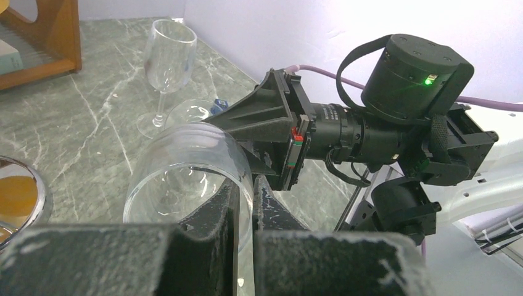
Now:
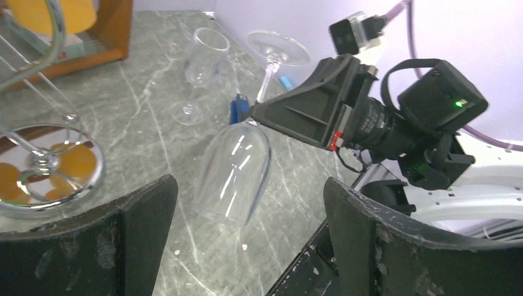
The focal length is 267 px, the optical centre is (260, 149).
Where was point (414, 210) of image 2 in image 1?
[439, 209]
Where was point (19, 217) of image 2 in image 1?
out of view
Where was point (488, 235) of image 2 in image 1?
[514, 228]
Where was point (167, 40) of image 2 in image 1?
[130, 48]
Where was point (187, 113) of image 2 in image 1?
[158, 125]
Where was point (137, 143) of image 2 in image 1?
[95, 168]
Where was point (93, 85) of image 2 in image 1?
[37, 103]
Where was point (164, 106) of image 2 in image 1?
[129, 121]
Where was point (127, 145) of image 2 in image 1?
[82, 171]
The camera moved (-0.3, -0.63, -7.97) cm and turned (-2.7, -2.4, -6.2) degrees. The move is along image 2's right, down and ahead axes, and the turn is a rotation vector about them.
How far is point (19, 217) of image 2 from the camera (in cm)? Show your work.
Match in image 1: out of view, so can't triangulate
Estimated depth ≈ 32.4 cm
